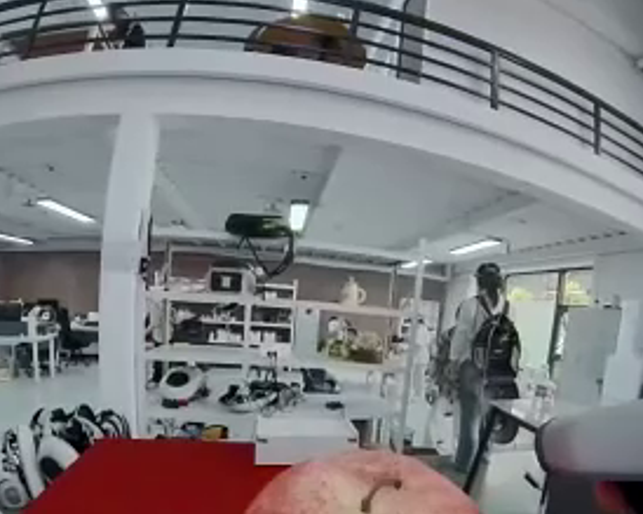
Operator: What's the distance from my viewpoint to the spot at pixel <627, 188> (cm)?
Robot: Depth: 292.5 centimeters.
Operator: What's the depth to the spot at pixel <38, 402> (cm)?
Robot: The camera is 355.4 centimeters from the spot at pixel <38, 402>.
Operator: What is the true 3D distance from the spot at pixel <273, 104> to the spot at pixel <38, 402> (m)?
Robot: About 4.203 meters, straight-line.
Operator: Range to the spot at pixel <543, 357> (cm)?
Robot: Maybe 512.8 centimeters.
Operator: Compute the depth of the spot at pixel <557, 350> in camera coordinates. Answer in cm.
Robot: The spot at pixel <557, 350> sits about 491.0 centimeters away.
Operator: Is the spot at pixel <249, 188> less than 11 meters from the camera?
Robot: yes
